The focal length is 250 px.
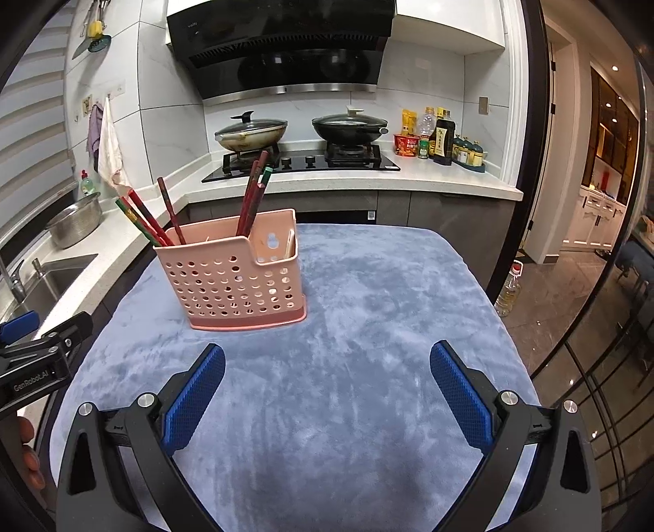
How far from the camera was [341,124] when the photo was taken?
853 millimetres

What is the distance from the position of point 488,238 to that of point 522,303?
874 mm

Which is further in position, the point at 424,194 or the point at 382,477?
the point at 424,194

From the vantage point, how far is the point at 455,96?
1.037 metres

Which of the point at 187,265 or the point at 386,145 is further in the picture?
the point at 386,145

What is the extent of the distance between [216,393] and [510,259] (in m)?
1.302

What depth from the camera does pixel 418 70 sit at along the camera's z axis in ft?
3.155

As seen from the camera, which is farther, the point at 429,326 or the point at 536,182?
the point at 536,182

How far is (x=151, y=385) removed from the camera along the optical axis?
25.6 cm

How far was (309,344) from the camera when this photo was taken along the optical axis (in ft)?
1.038

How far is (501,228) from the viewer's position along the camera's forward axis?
91.0cm

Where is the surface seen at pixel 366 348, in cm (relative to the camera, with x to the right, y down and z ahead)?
(4.7, 9.3, 30.7)

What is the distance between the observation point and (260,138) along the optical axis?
874 millimetres

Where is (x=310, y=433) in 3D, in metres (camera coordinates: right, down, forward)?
(-0.019, 0.163, 0.226)

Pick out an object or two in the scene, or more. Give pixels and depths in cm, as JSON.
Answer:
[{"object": "oil bottle", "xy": [509, 293], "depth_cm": 122.6}]

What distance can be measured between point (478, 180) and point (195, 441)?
45.30 inches

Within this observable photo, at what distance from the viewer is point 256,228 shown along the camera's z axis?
326 millimetres

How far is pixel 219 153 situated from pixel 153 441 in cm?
148.8
